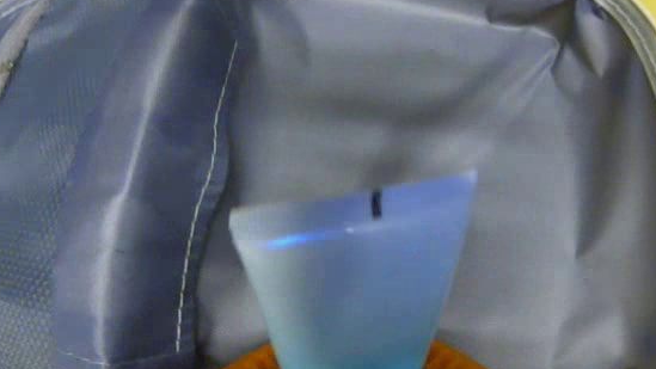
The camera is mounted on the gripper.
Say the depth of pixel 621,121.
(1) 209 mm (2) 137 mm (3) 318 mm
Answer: (2)
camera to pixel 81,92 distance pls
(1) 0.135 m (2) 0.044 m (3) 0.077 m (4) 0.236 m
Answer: (1)
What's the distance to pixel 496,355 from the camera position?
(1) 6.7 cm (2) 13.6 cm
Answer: (2)
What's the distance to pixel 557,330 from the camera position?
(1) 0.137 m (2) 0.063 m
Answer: (1)
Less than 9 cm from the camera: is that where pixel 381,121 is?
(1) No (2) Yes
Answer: (1)
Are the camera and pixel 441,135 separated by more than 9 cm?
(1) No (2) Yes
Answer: (2)
